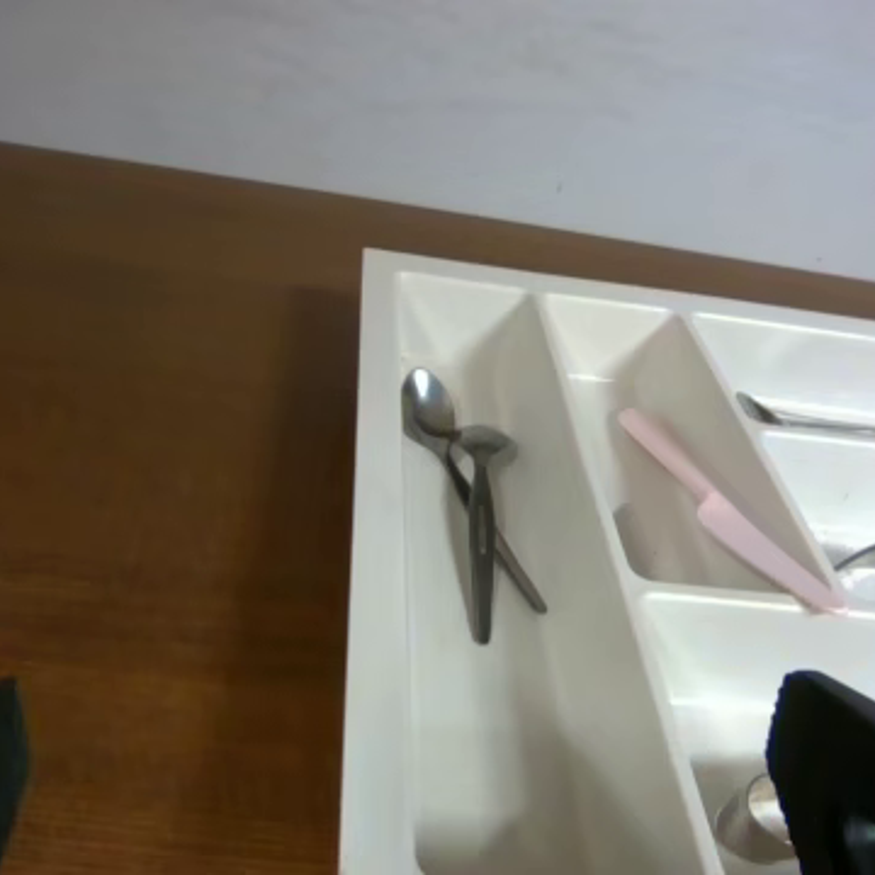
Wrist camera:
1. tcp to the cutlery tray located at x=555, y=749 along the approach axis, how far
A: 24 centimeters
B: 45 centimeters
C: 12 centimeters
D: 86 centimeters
C
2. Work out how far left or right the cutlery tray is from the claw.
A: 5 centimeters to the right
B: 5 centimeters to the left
A
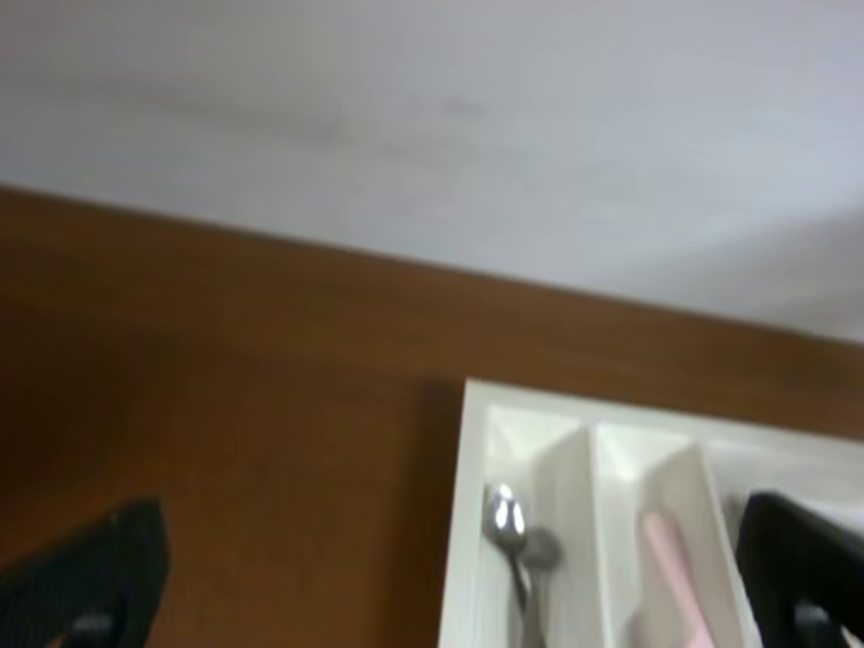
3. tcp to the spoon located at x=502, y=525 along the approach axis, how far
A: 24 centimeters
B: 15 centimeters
A
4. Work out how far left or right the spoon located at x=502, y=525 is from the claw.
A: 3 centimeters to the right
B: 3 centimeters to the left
A
